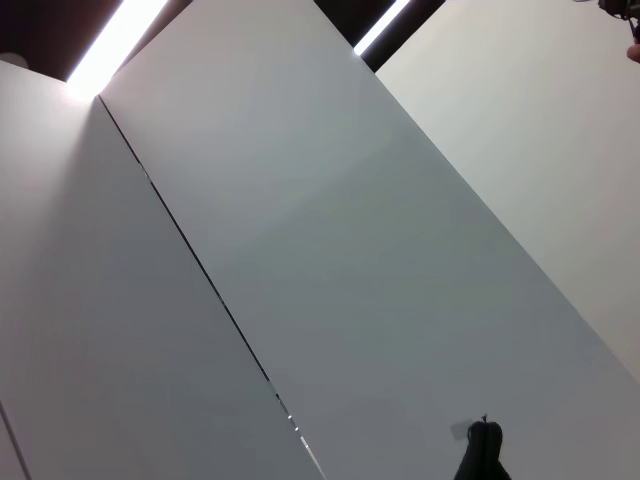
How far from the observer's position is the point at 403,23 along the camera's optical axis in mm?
3303

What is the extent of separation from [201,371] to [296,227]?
250 mm

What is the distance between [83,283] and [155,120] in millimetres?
405

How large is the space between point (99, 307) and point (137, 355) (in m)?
0.07

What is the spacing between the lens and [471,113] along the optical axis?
2.52m

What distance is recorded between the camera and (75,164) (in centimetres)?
91.2

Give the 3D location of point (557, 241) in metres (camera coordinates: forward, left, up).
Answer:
(2.274, -0.904, 0.005)

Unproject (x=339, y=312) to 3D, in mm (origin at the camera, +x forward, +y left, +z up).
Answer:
(843, -36, -97)

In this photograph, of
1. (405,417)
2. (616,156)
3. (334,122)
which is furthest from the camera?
(616,156)

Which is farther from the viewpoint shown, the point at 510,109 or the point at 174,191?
the point at 510,109

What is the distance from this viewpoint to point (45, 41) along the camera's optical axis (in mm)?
3019

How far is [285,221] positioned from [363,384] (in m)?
0.27

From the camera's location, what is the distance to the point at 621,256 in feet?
7.13

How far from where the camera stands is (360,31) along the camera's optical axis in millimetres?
3380

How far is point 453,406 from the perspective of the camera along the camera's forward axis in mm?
756

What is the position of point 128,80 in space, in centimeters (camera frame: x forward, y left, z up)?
(110.1, 33.1, 29.2)

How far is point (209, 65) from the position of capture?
3.385ft

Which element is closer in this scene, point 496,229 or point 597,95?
point 496,229

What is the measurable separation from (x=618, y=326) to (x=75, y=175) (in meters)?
1.92

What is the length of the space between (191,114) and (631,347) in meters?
1.78

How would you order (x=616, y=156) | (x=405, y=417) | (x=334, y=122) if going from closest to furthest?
1. (x=405, y=417)
2. (x=334, y=122)
3. (x=616, y=156)

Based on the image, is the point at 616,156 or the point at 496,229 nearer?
the point at 496,229

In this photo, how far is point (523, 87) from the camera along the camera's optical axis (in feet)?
8.01
